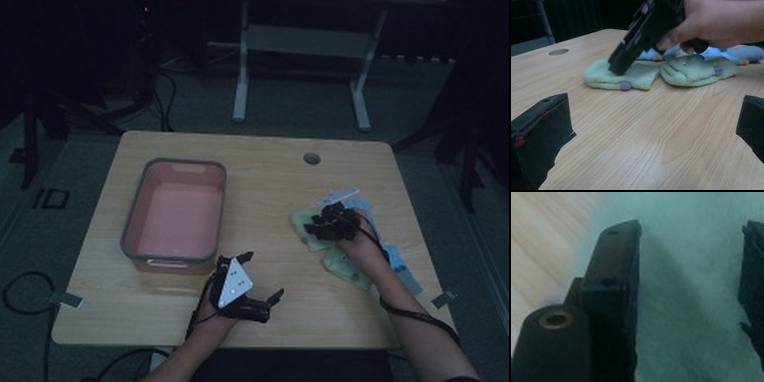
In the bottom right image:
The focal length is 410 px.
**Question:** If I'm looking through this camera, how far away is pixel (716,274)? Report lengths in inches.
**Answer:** I'd say 4.4 in.

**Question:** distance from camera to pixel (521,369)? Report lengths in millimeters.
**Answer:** I'd estimate 61 mm.

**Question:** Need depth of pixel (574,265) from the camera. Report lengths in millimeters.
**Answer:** Roughly 128 mm.

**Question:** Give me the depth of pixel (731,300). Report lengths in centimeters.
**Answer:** I'd estimate 10.7 cm.

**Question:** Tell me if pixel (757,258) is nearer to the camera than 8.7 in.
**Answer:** yes

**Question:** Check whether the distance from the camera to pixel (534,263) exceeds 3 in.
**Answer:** yes

